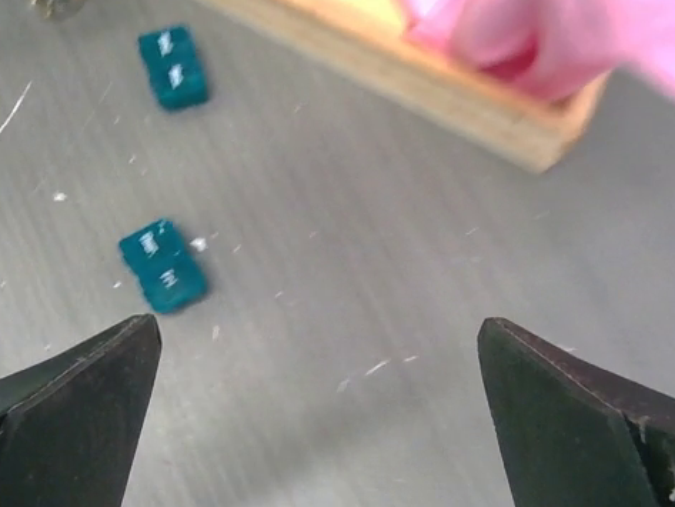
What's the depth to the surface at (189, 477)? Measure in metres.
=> Roughly 0.36 metres from the viewpoint.
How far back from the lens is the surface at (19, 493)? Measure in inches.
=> The camera is 3 inches from the surface at (19, 493).
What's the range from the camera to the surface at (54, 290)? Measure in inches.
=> Roughly 15 inches.
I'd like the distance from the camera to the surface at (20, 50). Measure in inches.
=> Looks like 17 inches.
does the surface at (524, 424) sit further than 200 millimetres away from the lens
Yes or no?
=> no
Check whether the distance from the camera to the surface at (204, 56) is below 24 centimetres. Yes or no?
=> no
